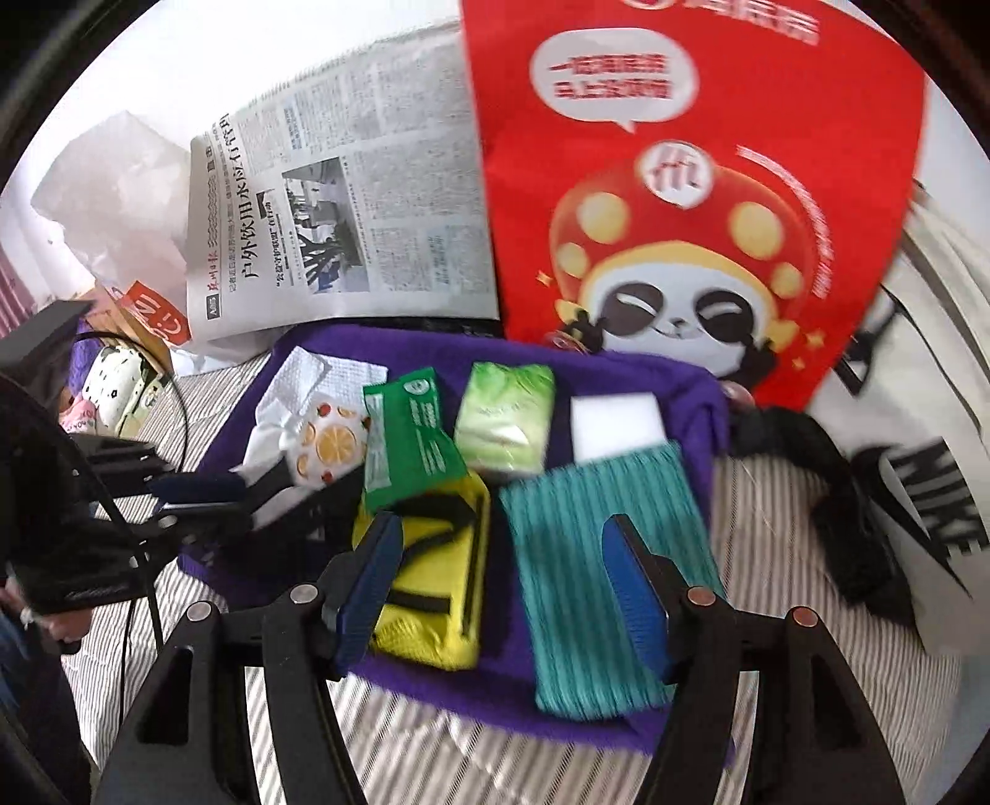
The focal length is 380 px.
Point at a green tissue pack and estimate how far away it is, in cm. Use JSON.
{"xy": [507, 406], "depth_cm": 21.9}
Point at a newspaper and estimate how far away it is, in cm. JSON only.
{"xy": [338, 197], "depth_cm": 20.3}
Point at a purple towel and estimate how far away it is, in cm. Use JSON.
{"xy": [496, 694], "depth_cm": 14.0}
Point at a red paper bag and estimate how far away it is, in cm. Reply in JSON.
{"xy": [699, 171], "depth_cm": 13.1}
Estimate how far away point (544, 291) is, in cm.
22.1
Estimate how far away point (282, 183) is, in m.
0.201
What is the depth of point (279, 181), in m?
0.200
